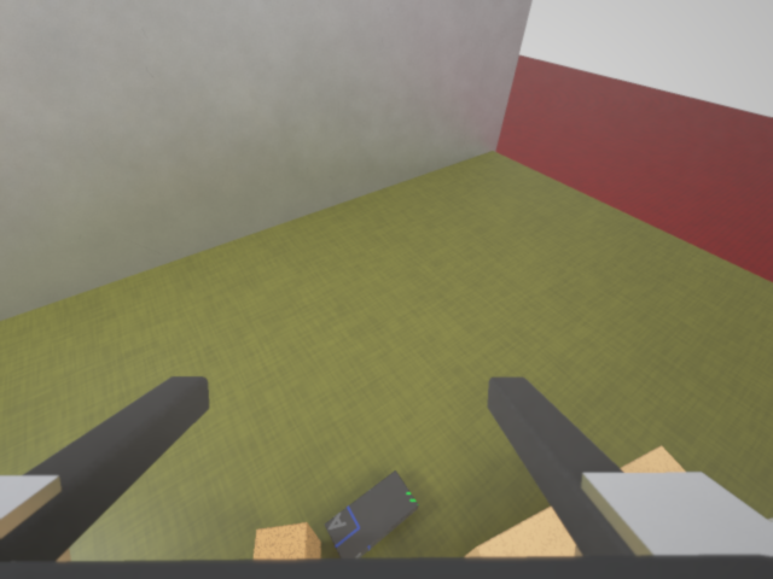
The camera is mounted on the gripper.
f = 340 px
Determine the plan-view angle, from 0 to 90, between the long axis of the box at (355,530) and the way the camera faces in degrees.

54 deg

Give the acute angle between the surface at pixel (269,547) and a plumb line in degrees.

90 deg

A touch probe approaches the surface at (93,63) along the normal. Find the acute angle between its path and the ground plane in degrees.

0 deg

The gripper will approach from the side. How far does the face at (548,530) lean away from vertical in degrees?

90 deg

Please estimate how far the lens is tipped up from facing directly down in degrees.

44 deg

